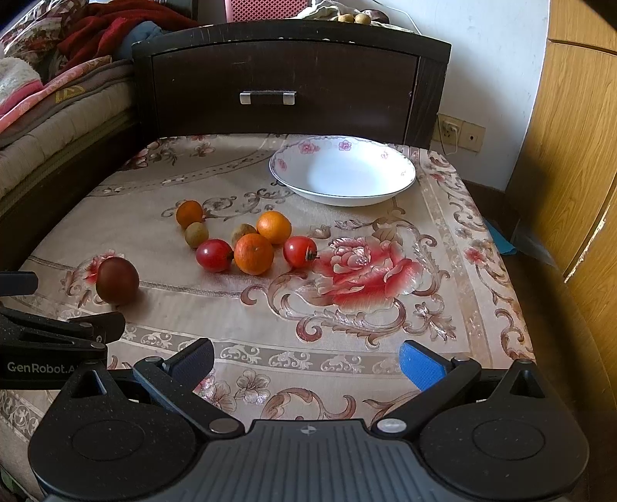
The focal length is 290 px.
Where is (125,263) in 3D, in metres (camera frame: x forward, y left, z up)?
(0.212, 0.160, 0.008)

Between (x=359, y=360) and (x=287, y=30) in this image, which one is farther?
(x=287, y=30)

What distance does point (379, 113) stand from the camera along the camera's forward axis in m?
0.400

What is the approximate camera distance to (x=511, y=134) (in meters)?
0.680

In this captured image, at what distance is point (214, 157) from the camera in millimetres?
422

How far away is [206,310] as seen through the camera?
223 millimetres

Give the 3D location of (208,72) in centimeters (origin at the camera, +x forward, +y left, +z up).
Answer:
(37.3, 17.1, 33.6)

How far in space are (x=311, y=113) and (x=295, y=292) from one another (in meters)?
0.327

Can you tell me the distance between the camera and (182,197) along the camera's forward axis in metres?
0.340

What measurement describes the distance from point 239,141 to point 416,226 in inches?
12.83

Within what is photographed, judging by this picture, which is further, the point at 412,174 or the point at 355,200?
the point at 412,174

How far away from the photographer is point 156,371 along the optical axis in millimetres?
78

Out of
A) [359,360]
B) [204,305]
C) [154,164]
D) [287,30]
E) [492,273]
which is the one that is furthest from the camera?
[154,164]

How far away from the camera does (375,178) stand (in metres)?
0.363

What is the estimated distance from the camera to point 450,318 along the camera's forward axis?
21.5cm

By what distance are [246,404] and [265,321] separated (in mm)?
68

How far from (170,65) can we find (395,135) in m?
0.416

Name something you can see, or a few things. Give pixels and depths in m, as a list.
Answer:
- white bowl (343, 172): 0.375 m
